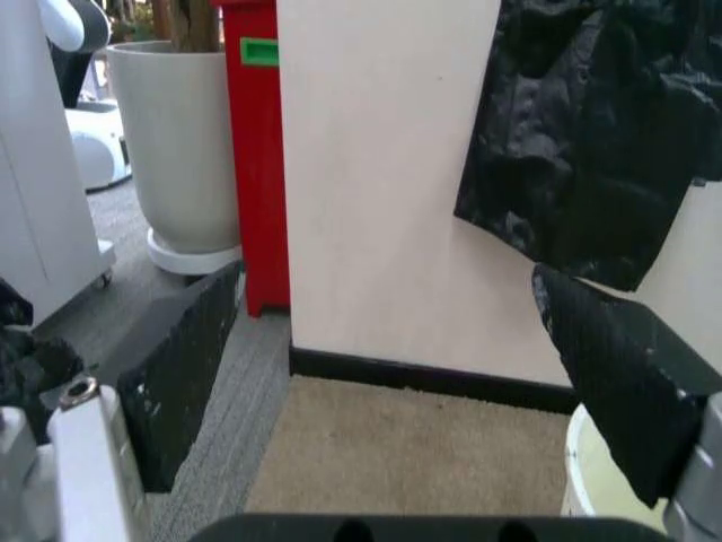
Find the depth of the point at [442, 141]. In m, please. 0.627 m
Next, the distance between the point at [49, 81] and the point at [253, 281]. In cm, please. 55.9 cm
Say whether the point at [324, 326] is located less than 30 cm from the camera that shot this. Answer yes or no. no
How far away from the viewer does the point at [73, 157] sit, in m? 0.898 m
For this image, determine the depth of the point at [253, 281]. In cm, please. 93.6 cm
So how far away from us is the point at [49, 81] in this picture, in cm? 81.7 cm
